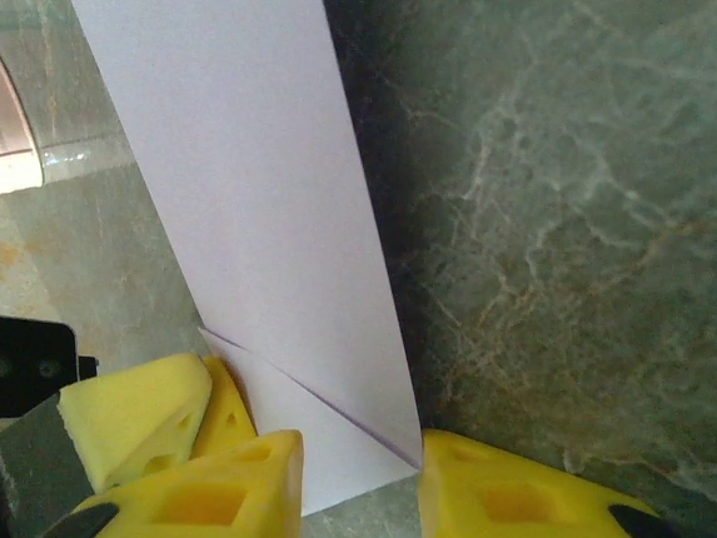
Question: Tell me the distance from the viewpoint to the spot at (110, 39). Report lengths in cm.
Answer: 12.5

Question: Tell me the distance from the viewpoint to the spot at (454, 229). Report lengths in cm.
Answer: 7.1

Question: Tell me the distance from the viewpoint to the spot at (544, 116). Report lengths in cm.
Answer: 5.5

